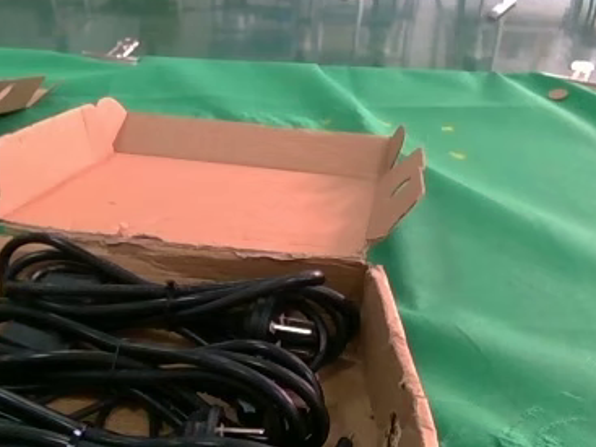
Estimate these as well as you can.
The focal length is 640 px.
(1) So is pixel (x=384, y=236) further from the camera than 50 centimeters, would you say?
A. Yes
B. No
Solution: B
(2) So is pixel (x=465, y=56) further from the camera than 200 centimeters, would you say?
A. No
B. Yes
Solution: B
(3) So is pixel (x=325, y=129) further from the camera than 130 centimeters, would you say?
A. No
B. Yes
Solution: A
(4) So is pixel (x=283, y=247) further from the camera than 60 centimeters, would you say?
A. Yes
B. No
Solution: B
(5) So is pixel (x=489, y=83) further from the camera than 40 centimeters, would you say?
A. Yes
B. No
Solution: A
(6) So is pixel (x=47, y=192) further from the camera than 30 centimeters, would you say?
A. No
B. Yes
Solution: B
